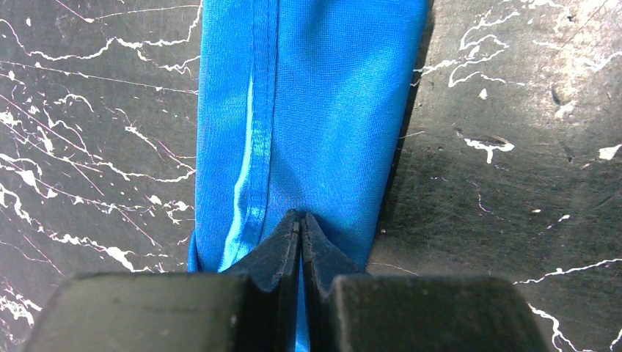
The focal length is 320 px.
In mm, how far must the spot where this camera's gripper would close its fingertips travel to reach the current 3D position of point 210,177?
48

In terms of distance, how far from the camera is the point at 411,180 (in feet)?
0.433

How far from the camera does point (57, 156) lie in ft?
0.763

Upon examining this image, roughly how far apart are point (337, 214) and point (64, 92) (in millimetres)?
205

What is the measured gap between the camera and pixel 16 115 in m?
0.241

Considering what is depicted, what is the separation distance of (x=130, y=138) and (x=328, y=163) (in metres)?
0.134

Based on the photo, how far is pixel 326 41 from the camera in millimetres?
123

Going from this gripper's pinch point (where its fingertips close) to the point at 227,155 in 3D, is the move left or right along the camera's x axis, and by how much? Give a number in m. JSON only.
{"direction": "left", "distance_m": 0.034}

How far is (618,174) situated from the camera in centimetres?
10.4

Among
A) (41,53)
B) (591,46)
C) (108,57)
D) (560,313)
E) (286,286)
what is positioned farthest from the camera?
(41,53)

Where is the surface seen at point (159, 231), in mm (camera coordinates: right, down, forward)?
(-95, 34, 205)

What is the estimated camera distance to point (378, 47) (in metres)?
0.117

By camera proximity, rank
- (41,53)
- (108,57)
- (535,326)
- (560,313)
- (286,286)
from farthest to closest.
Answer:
(41,53) > (108,57) > (560,313) > (286,286) > (535,326)

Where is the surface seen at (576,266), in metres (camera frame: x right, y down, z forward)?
(0.100, 0.032, 0.115)

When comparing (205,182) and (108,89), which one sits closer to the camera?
(205,182)

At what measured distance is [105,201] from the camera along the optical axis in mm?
221

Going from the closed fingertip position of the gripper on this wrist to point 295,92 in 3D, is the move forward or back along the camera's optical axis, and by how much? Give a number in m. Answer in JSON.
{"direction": "back", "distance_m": 0.018}

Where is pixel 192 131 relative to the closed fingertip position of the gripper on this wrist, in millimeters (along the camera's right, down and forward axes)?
(-59, -44, 24)

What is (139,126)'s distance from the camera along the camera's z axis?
0.620 feet

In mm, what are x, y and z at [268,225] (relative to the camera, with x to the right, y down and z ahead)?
(-17, 22, 149)

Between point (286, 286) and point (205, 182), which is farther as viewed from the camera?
point (205, 182)

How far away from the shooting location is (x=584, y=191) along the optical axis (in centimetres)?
10.8

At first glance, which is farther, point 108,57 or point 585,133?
point 108,57

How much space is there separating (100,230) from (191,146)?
0.392 feet

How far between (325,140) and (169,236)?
13.1cm

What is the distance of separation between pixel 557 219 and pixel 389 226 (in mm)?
61
